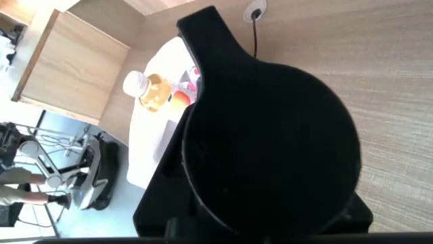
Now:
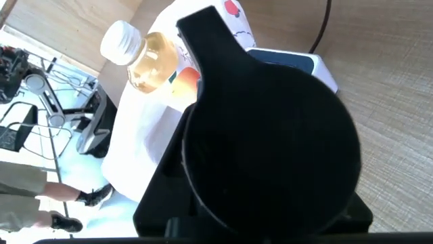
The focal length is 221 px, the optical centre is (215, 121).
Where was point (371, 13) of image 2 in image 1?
[282, 36]
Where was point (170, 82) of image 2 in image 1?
[169, 101]
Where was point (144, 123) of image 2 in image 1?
[150, 143]
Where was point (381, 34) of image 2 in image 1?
[290, 47]
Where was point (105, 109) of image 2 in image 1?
[100, 160]
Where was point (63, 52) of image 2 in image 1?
[68, 109]
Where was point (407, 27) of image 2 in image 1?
[301, 41]
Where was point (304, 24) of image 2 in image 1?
[246, 50]
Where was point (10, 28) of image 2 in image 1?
[25, 98]
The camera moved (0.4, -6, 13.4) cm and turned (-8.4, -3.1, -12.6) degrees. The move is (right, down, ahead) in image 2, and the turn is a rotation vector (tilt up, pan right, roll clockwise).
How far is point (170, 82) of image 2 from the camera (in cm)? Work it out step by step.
In image 1: (169, 101)
Lens distortion: small
Without the rotation = (169, 101) rotated by (8.4, 3.1, 12.6) degrees = (189, 60)
Shift in y = 60 − 82 = -22 px
Pixels from centre = 60 − 121 = -61 px
Depth = (focal length × move down − pixels from centre × move ahead) / shift = (221 × (-6) − (-61) × 13.4) / (-22) = (-1326 − (-817.4)) / (-22) = -508.6 / (-22) = 23.1 cm
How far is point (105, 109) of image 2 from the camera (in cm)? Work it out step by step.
In image 1: (100, 160)
Lens distortion: small
Without the rotation = (100, 160) rotated by (8.4, 3.1, 12.6) degrees = (113, 103)
Shift in x = 113 − 105 = 8 px, too small to triangulate
Depth ≈ 179.9 cm
